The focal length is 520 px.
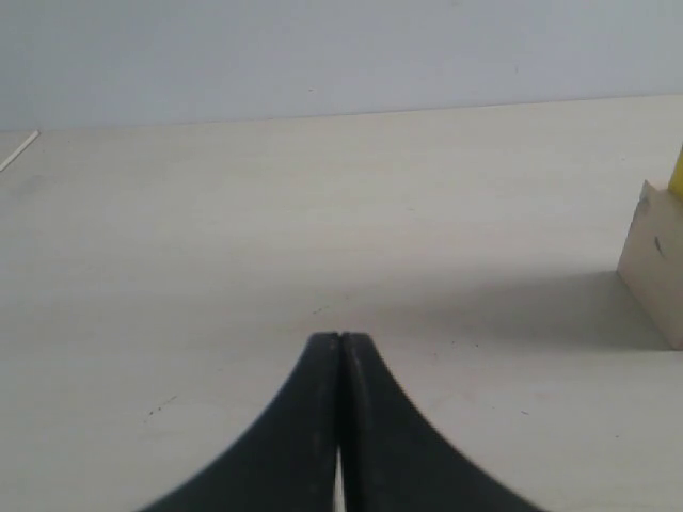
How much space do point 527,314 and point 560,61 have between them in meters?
0.41

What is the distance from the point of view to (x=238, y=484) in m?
0.06

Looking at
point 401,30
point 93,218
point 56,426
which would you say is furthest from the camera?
point 401,30

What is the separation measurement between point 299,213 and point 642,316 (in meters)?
0.29

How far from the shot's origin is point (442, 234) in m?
0.45

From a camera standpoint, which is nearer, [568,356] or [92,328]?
[568,356]

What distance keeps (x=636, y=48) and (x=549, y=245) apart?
36.0cm

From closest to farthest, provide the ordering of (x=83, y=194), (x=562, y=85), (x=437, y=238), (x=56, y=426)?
(x=56, y=426)
(x=437, y=238)
(x=83, y=194)
(x=562, y=85)

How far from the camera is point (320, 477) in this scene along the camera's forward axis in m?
0.07

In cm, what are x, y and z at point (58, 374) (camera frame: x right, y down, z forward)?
(-18.5, 9.4, 34.9)

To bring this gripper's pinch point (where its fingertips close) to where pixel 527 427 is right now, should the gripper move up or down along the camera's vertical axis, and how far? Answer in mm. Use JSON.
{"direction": "down", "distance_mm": 78}

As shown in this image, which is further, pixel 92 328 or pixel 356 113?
pixel 356 113

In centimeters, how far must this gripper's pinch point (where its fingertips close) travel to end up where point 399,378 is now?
22.3

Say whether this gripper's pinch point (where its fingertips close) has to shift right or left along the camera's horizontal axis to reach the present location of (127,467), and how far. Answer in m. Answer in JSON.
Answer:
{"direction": "left", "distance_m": 0.118}

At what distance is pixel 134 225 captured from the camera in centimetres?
49.1

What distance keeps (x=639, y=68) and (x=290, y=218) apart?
484 millimetres

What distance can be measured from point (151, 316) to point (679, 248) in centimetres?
35.7

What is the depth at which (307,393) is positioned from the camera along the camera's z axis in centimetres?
8.8

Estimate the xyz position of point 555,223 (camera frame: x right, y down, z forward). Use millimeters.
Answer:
(187, -8, 458)

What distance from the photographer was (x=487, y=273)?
0.41m

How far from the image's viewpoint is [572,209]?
0.47m

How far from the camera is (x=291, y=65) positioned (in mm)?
638

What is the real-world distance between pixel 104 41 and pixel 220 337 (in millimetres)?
430

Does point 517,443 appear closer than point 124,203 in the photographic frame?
Yes

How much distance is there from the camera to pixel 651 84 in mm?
666

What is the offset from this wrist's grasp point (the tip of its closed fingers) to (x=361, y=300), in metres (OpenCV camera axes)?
(0.014, 0.019, 0.271)

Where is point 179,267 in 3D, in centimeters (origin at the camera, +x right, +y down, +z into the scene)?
(-13.2, 2.9, 43.6)
